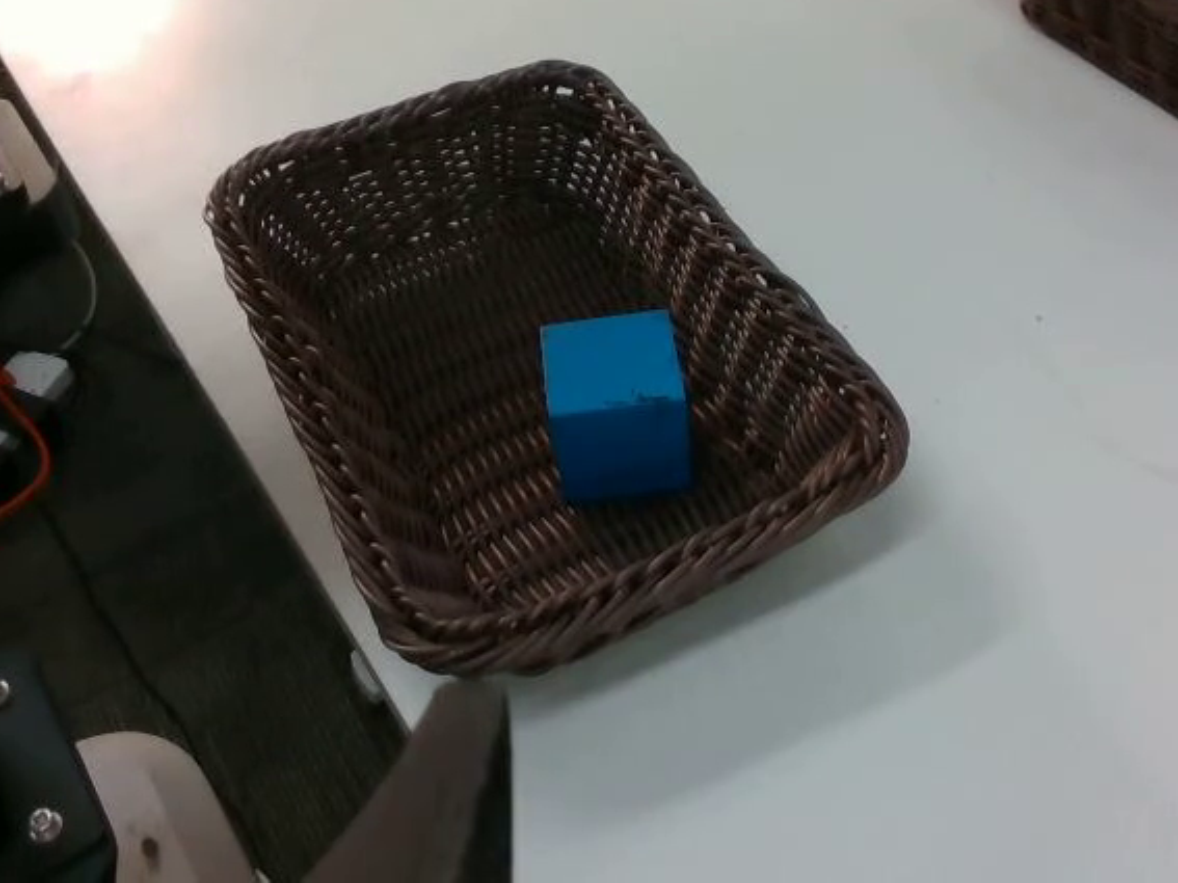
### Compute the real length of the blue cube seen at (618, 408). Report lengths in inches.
2.7 inches

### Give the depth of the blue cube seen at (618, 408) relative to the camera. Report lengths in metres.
0.448 metres

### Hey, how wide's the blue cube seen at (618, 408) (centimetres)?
4.9 centimetres

